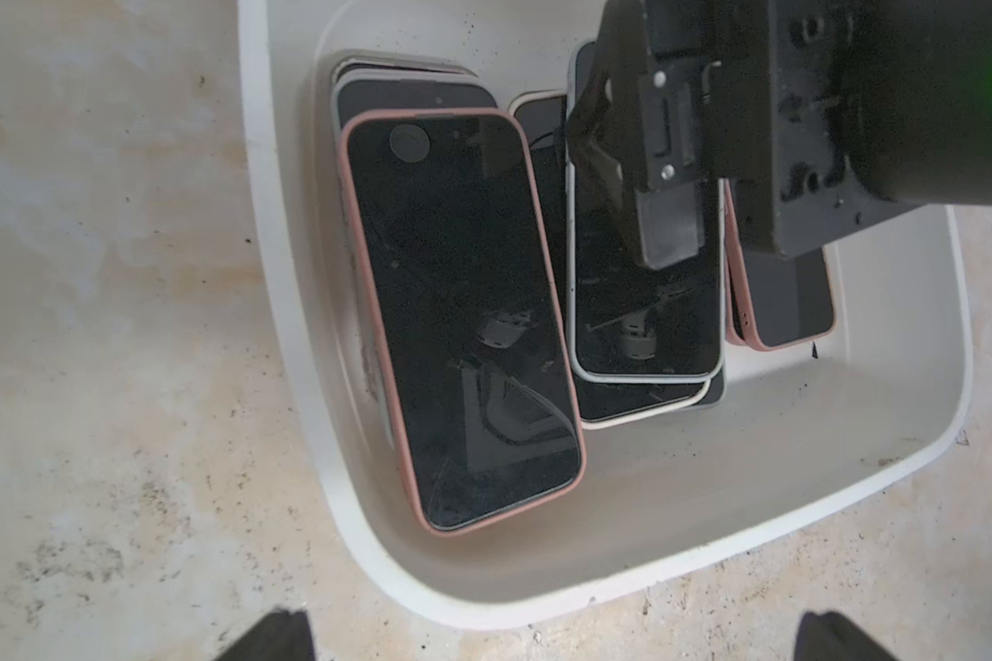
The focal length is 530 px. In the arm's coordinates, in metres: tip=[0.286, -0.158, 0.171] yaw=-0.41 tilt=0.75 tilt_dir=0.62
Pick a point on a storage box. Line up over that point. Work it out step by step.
Storage box: pixel (286, 253)
Where the gripper would land: (408, 520)
Offset right in the image: about -0.045 m
Offset up in the image: about 0.079 m
Image right, in the arm's axes = (cos(yaw), sin(yaw)) = (cos(-0.41), sin(-0.41)) = (0.917, -0.399)
Image up, in the arm's axes = (-sin(yaw), cos(yaw)) = (0.399, 0.917)
Move = offset right * image right + offset up * image up = -0.045 * (0.917, -0.399) + 0.079 * (0.399, 0.917) = (-0.010, 0.090) m
New position = tip + move = (0.286, -0.158) + (-0.010, 0.090) = (0.276, -0.068) m
Length of the move = sqrt((-0.010)^2 + 0.090^2) = 0.091 m
Lined up already (within 0.02 m)? 0.091 >= 0.02, so no
